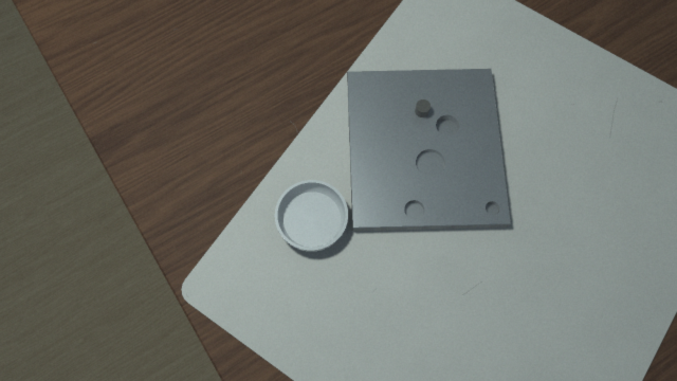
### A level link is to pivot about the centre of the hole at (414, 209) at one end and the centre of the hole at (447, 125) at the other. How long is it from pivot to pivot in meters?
0.09 m

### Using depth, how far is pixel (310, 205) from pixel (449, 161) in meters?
0.14 m

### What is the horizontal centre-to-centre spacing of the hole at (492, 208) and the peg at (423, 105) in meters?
0.12 m

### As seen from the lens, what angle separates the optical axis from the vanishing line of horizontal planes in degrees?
71°

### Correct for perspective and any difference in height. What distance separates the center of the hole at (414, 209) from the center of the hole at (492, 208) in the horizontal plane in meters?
0.07 m

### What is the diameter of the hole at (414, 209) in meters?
0.02 m

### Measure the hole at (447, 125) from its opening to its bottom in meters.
0.01 m

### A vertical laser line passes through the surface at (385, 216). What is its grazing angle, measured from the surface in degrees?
90°

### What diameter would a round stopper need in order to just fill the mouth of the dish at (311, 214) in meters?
0.06 m

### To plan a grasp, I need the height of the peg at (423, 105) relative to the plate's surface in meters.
0.01 m

